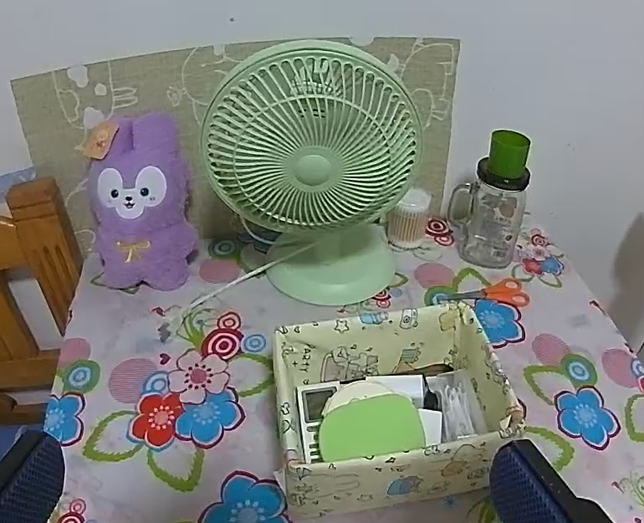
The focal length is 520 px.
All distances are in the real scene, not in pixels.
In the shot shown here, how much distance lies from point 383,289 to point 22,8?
1.941ft

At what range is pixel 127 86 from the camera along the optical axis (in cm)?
60.0

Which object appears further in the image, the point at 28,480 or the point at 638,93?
the point at 638,93

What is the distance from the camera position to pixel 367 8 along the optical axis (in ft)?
1.979

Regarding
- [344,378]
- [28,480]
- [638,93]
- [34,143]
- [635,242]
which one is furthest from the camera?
[635,242]

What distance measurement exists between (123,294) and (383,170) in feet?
1.289

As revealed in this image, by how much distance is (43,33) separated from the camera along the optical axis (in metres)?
0.528

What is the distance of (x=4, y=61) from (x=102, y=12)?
0.480 feet

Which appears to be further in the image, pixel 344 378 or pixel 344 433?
pixel 344 378

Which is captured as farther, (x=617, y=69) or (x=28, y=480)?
(x=617, y=69)

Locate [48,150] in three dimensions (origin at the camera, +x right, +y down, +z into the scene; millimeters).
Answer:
(-372, -158, 623)

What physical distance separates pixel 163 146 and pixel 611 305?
1.020 meters

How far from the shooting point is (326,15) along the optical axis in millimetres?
600

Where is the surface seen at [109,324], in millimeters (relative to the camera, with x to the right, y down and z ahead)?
(-271, 79, 613)

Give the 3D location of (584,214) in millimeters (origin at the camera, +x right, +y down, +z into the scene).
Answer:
(500, -93, 887)

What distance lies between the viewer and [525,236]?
0.772m

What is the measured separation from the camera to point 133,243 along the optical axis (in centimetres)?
62.0

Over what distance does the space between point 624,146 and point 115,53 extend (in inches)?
33.25

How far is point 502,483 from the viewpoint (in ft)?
0.334

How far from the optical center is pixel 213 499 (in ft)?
1.425

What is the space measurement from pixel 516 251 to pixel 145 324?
1.773ft

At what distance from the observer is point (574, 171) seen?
820mm

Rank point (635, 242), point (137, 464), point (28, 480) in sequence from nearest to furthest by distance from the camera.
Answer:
point (28, 480) → point (137, 464) → point (635, 242)
